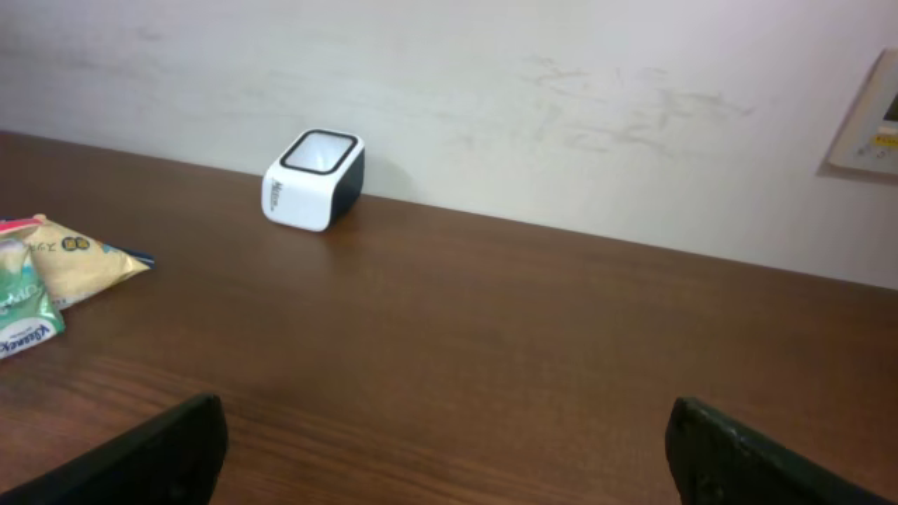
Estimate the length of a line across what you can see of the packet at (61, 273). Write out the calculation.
Actual size ≈ 5.4 cm
Edge pixels: (51, 297), (79, 233)
Size in pixels = √((79 − 51)² + (297 − 233)²) = 70 px
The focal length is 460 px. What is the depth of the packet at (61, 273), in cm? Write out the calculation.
Distance from the camera = focal length × actual size / size in pixels = 460 × 5.4 / 70 = 35.5 cm
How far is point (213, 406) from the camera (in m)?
0.091
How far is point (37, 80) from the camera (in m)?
0.684
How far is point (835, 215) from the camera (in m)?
0.549
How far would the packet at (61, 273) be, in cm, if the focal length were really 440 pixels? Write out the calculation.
Distance from the camera = focal length × actual size / size in pixels = 440 × 5.4 / 70 = 33.9 cm
